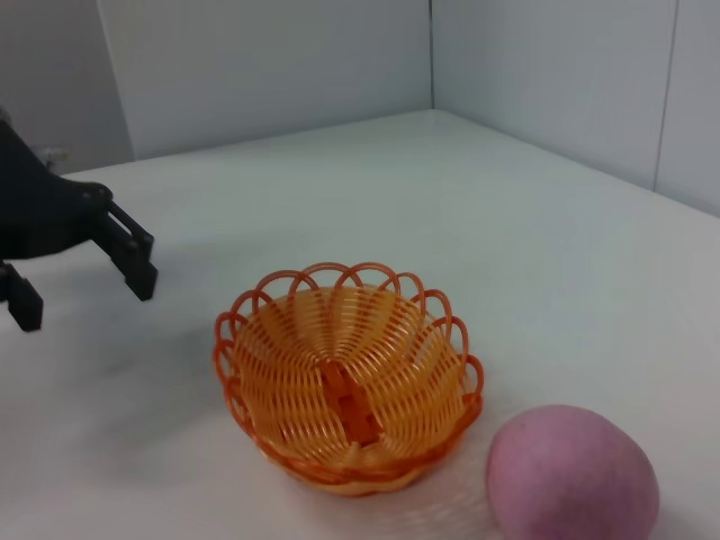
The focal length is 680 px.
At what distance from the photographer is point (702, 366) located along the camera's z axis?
37.1 cm

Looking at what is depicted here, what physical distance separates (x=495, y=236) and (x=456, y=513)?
0.927ft

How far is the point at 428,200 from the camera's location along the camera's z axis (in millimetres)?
615

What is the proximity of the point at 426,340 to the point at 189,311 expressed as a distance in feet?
0.61

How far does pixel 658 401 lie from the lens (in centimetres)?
34.9

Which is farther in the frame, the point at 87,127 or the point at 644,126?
the point at 87,127

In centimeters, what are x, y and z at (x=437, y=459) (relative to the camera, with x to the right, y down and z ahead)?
(2.8, 7.7, 28.0)

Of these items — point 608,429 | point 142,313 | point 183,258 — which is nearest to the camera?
point 608,429

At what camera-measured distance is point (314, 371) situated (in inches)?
15.02

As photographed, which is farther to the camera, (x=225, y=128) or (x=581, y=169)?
(x=225, y=128)

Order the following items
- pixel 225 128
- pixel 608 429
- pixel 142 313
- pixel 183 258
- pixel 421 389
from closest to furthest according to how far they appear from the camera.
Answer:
pixel 608 429
pixel 421 389
pixel 142 313
pixel 183 258
pixel 225 128

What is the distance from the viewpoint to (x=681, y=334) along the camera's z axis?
0.40 m

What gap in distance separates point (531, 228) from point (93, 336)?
0.33 metres

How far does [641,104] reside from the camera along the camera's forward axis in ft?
1.94

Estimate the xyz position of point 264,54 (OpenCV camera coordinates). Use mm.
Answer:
(-119, -253, 796)

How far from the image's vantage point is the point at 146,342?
436 millimetres

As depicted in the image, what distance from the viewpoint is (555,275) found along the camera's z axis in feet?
1.55

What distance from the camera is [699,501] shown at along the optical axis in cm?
29.0

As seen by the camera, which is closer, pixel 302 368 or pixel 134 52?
pixel 302 368

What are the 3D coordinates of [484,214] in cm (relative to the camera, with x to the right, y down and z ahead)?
(9.9, -4.9, 57.9)

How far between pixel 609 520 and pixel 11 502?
262 millimetres

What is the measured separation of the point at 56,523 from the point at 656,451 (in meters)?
0.27

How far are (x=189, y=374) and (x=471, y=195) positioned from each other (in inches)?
12.75
